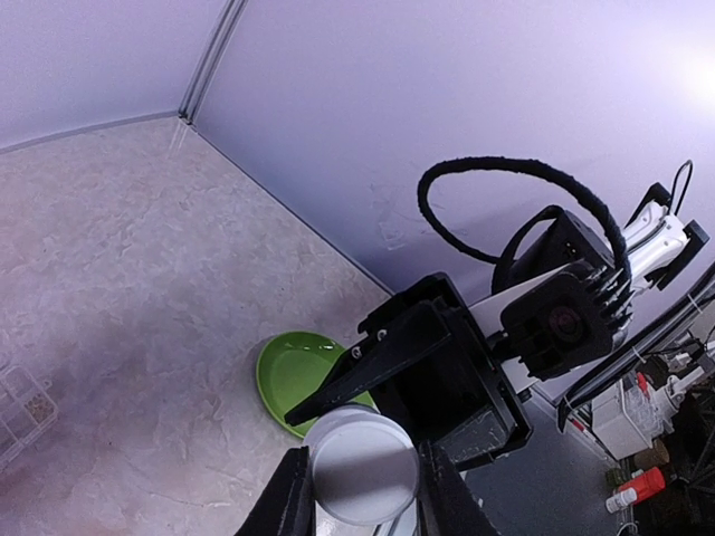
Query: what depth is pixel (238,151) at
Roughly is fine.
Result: around 0.79 m
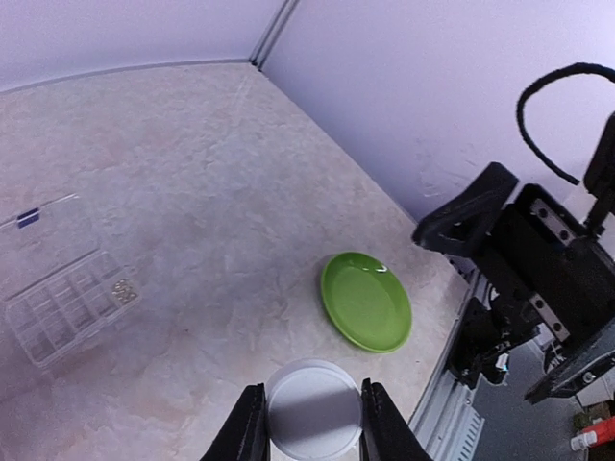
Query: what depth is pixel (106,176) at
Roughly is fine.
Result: around 0.36 m
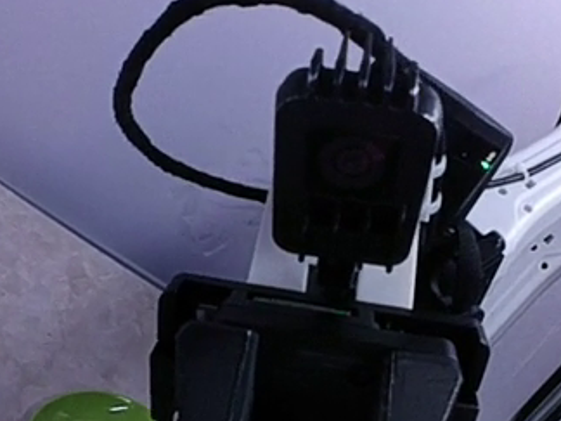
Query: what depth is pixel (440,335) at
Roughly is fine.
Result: around 0.18 m
